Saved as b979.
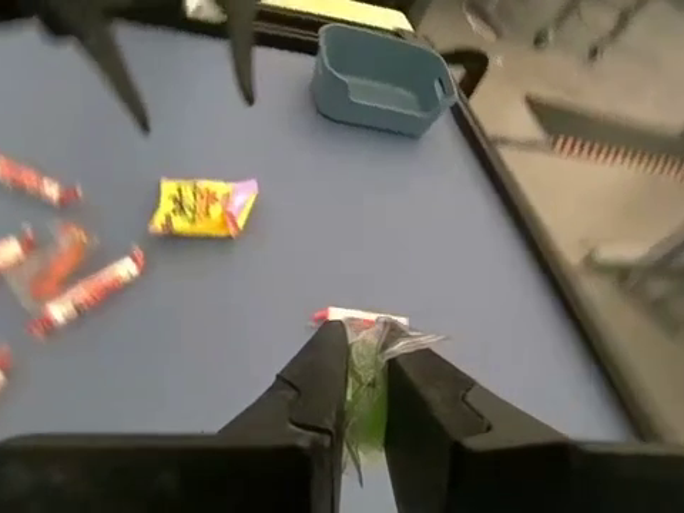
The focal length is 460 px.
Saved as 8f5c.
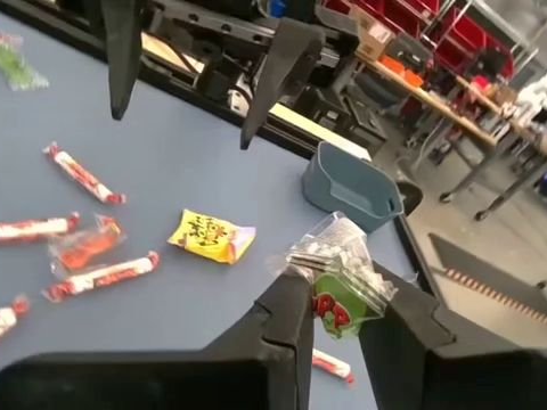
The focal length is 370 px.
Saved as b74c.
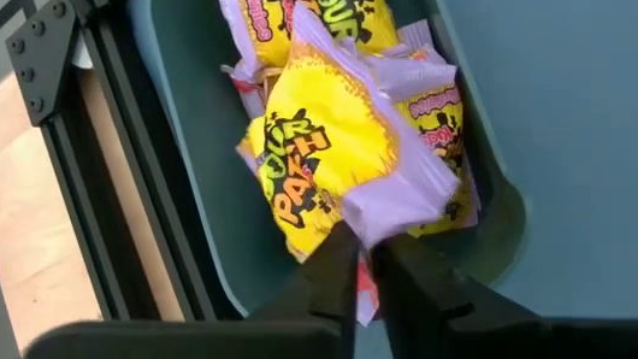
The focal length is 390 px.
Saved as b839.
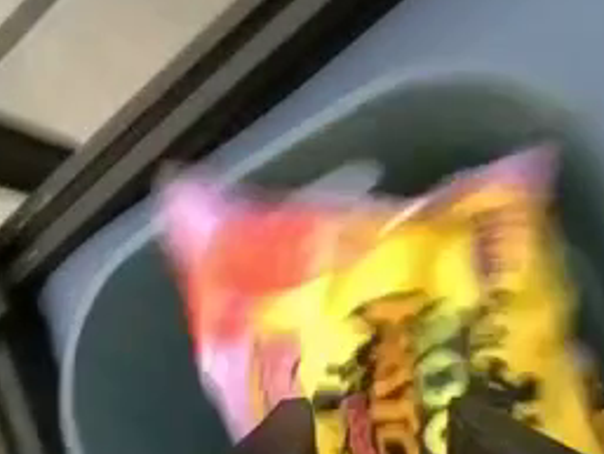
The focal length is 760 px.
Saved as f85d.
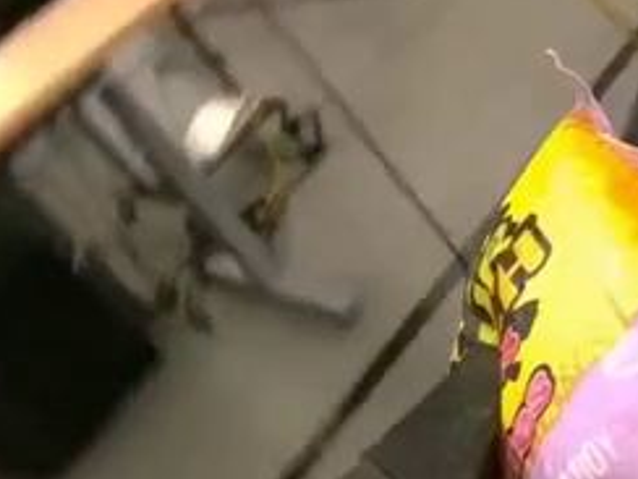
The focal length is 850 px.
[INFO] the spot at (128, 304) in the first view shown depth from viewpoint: 11.9 in
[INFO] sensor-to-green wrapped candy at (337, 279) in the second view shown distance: 3.5 in
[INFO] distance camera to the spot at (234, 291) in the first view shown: 13.2 in
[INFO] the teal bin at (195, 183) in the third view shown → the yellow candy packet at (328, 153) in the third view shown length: 2.2 in
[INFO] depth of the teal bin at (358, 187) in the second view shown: 24.2 in
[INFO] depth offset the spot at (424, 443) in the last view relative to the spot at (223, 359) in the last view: -92.9 in
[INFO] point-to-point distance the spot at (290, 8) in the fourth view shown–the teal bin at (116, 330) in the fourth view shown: 3.5 in
